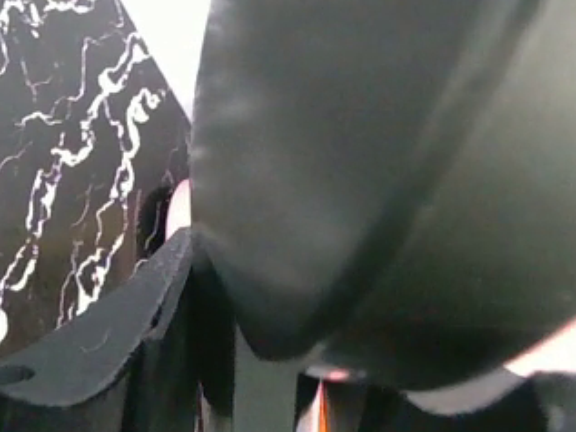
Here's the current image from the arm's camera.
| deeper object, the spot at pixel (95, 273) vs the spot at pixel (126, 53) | The spot at pixel (126, 53). |
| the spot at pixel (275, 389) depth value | 0.102 m. |
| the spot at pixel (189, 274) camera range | 0.116 m. |
